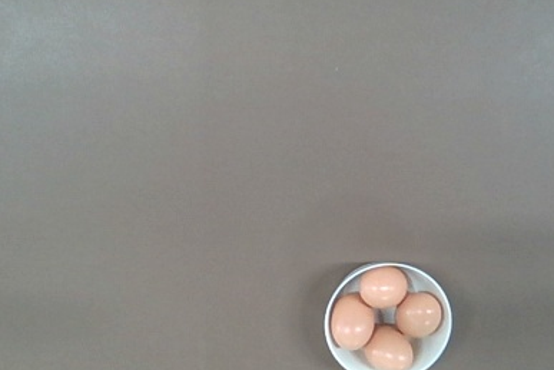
Suppose the bowl at column 428, row 347 moved straight down the image without any sideways drift. Would it end up in the left half of the frame? -> no
For the egg at column 387, row 352 to come late in a sideways sweep across the picture, which side should the sweep start on, left or right? -> left
